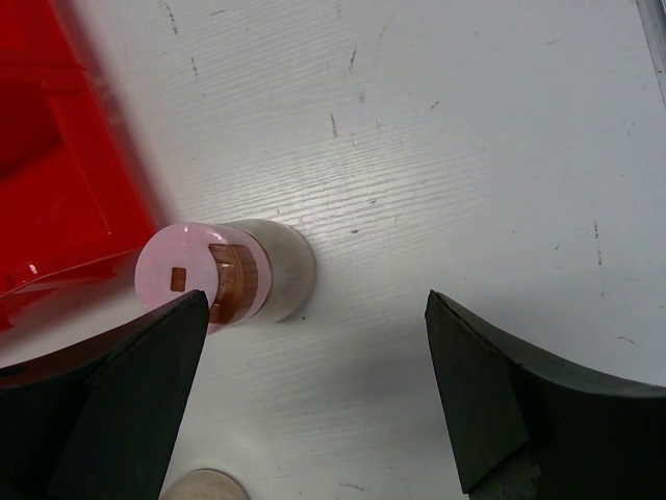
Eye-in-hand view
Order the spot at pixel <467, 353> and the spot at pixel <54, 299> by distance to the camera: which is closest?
the spot at pixel <467, 353>
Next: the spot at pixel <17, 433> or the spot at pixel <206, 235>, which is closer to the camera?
the spot at pixel <17, 433>
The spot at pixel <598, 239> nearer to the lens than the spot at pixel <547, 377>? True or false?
false
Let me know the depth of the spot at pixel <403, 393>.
25.2 cm
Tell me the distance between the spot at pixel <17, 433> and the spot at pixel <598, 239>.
27.1 cm
